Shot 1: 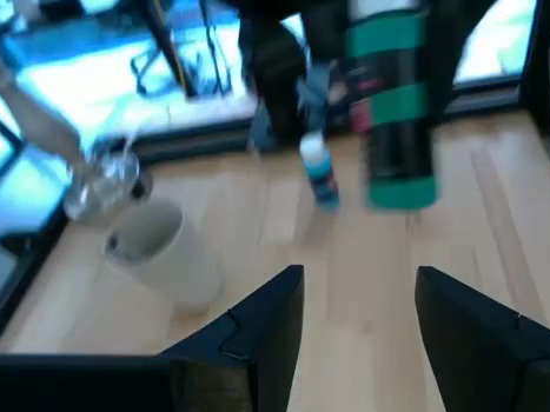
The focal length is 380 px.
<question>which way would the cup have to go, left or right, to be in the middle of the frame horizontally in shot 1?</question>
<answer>Right.</answer>
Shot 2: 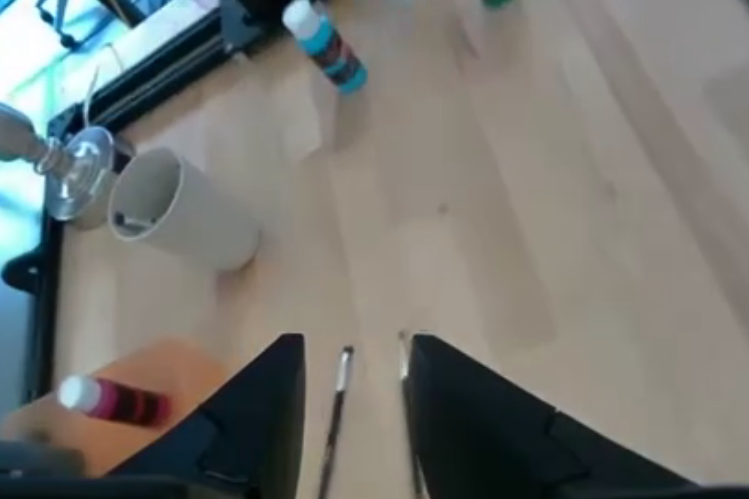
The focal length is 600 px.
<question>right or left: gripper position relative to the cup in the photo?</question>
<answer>Right.</answer>
